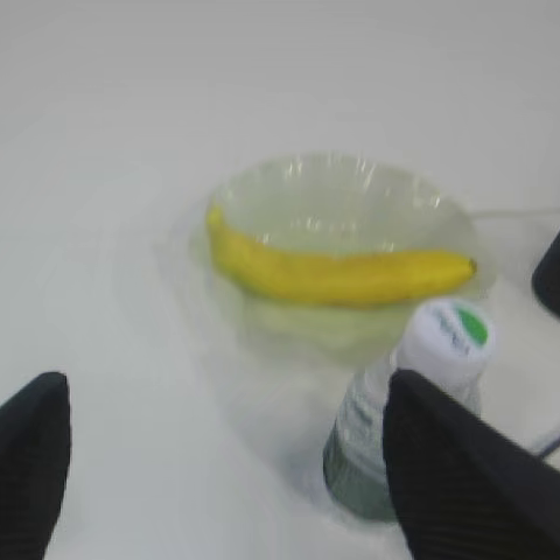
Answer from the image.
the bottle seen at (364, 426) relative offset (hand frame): 6.5cm right, 9.2cm down and 11.8cm forward
